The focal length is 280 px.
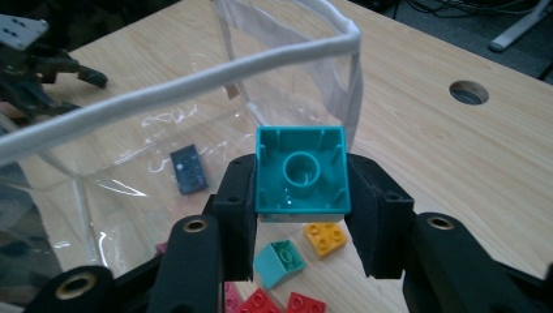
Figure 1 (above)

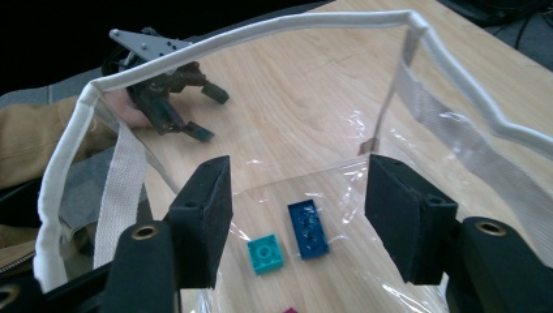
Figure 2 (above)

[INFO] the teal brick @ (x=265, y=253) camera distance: 30.2 cm
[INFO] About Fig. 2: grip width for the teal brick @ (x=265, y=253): 3.4 cm
